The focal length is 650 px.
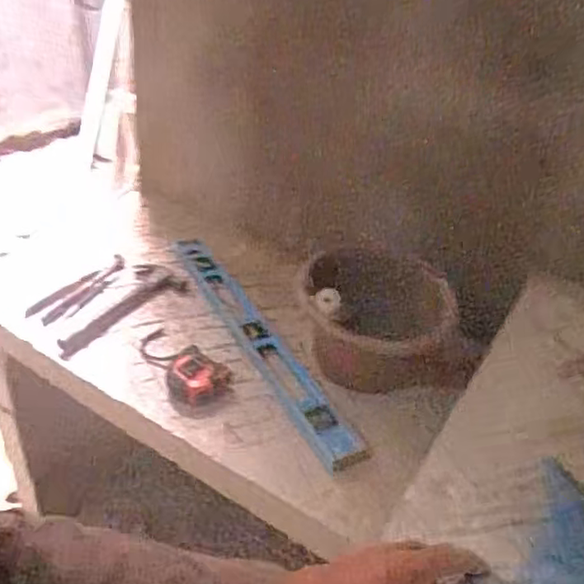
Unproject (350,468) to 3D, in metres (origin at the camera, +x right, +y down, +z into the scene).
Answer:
(0.086, 0.258, 0.956)

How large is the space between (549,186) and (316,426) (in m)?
0.54

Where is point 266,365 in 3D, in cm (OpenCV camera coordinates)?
(-4.4, 12.8, 114.4)

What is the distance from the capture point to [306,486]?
3.054 feet

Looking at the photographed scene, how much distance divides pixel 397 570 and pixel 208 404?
2.126 ft

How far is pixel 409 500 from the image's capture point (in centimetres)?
70.0

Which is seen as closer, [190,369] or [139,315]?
[190,369]

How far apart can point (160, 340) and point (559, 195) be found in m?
0.72

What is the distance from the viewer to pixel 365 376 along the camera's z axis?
3.618 ft

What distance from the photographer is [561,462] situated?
772 mm

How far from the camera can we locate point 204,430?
1017 mm

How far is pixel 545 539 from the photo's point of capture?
654 mm

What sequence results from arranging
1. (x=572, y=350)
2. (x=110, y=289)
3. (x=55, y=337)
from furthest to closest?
1. (x=110, y=289)
2. (x=55, y=337)
3. (x=572, y=350)

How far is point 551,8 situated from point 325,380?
2.101 ft

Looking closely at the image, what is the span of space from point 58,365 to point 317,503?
50.8cm

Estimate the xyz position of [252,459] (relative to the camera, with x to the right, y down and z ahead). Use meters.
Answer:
(-0.058, 0.249, 0.966)

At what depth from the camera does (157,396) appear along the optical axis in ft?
3.48

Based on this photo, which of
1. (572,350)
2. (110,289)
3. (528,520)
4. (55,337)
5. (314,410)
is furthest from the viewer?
(110,289)

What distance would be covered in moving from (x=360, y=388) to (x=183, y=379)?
0.968 ft

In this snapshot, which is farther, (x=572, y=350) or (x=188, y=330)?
(x=188, y=330)

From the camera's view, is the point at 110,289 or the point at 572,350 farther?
the point at 110,289

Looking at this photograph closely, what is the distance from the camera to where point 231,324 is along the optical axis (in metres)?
1.22

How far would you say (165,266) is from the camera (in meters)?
1.36
